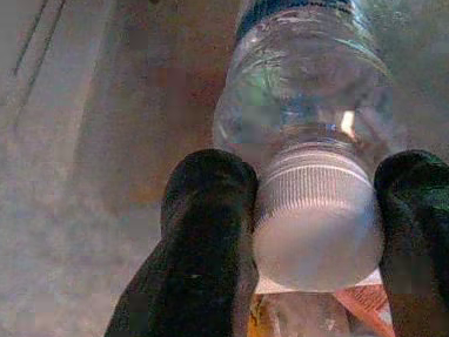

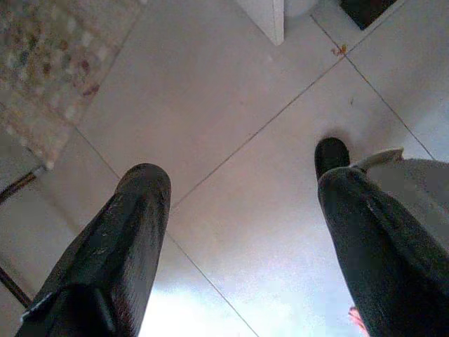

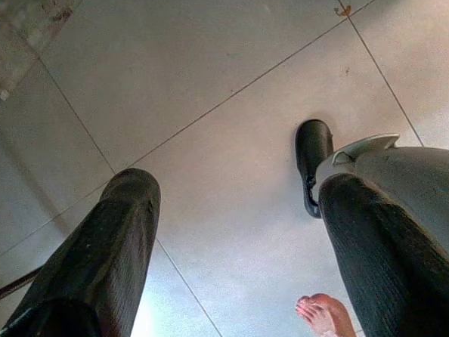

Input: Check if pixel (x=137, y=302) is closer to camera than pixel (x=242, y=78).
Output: Yes
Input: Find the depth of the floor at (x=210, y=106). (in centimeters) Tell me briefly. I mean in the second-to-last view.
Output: Depth: 64.1 cm.
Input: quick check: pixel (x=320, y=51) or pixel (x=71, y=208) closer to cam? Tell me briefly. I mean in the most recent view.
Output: Pixel (x=320, y=51), I think.
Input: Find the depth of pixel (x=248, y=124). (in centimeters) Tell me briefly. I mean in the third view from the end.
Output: Maybe 13.0 cm.
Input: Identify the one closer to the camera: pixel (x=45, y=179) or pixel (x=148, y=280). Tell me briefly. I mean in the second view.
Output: Going with pixel (x=148, y=280).
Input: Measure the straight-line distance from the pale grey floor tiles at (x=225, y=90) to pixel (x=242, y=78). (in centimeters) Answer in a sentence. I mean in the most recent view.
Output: The distance is about 4.1 cm.
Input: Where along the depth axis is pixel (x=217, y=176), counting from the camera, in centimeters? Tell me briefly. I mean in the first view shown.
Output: Maybe 9.1 cm.
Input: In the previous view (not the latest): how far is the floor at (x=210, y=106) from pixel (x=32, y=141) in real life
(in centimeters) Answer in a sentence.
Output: It comes to 49.3 cm.
